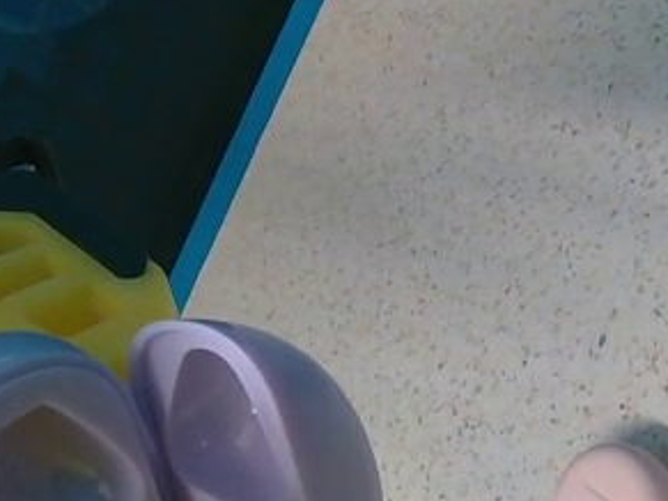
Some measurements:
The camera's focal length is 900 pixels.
lens-to-lid at pixel (265, 483) distance - 8.8 cm.
camera-to-point (517, 175) distance - 42.6 cm.
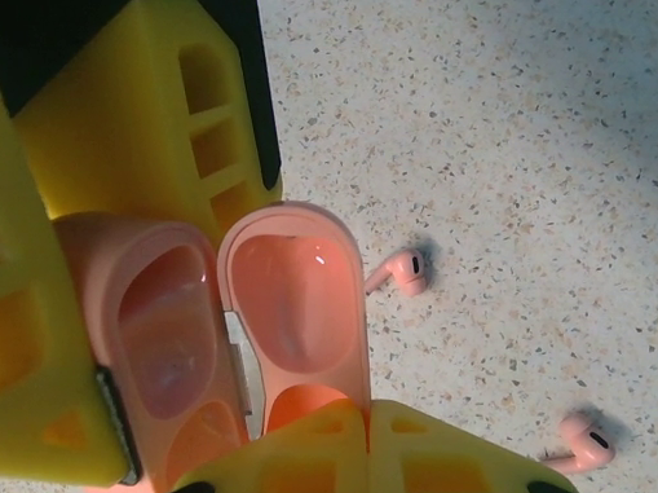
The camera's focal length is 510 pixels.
lens-to-tiny earbud at pixel (398, 272) distance - 22.6 cm.
camera-to-point (488, 179) distance - 22.9 cm.
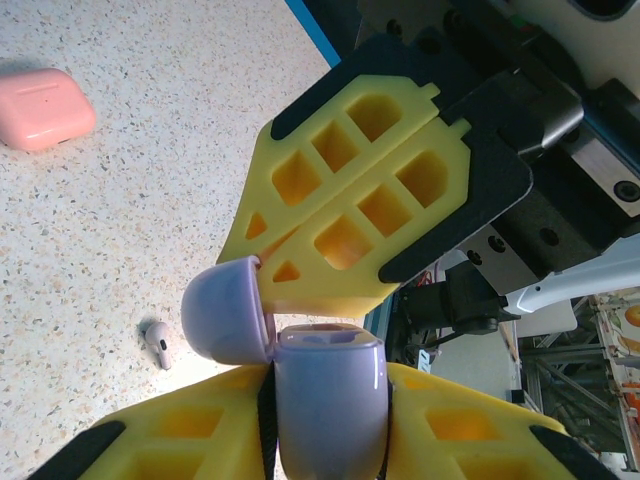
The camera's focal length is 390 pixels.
lens-to-open lilac charging case at pixel (330, 425) distance - 7.0 cm.
camera-to-point (572, 316) distance - 187.2 cm.
